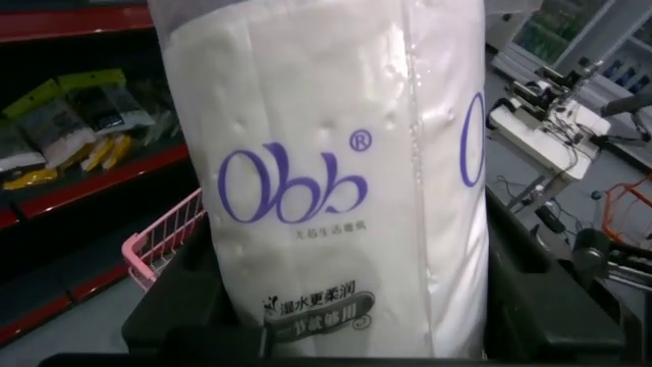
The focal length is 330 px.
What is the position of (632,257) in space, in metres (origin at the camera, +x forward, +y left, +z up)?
(1.287, -1.208, -0.284)

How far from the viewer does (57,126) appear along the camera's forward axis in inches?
31.59

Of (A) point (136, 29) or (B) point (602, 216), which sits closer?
(A) point (136, 29)

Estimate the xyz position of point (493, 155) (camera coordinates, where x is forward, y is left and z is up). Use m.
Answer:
(2.318, -1.194, 0.205)

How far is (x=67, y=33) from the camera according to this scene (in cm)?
56.8

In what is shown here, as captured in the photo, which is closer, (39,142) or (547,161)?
(39,142)

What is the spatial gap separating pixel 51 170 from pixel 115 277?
0.466 m

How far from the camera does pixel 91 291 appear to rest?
106.0 cm

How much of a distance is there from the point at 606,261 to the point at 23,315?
2009mm

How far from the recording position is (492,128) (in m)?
1.266

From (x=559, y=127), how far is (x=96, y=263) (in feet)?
5.844

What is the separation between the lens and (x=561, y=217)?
2.221 m

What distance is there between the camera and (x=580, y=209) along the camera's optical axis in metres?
2.391

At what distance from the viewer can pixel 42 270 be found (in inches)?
40.32

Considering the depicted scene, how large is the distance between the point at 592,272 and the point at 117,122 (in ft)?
5.776

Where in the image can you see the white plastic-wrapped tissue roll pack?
(336, 153)

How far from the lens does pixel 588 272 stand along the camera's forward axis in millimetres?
1334

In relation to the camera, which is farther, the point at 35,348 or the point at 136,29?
the point at 35,348
